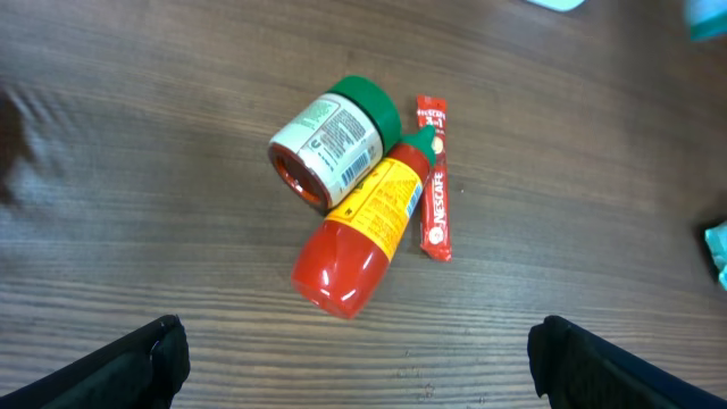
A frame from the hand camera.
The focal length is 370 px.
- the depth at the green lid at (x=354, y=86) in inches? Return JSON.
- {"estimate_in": 10.4}
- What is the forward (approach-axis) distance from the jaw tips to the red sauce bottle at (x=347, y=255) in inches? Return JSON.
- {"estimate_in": 5.3}
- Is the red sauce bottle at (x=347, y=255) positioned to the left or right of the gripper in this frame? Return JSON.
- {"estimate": "left"}
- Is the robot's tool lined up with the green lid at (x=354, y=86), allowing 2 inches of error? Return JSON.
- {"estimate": true}
